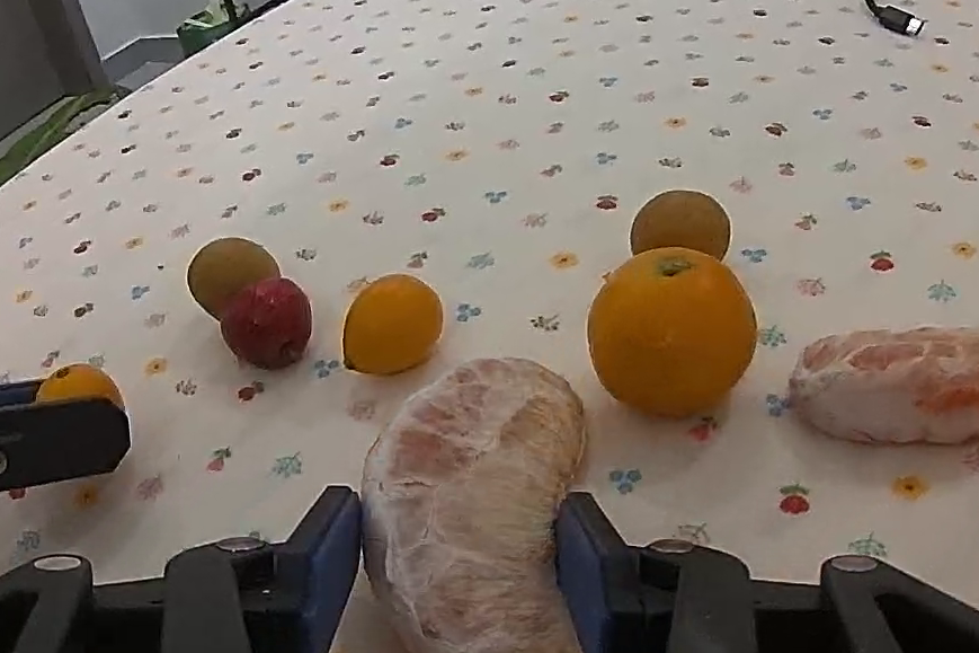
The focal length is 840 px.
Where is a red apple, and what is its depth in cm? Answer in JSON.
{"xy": [266, 323], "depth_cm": 22.2}
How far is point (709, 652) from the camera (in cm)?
7.2
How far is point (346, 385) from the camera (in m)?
0.222
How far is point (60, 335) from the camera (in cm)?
26.4
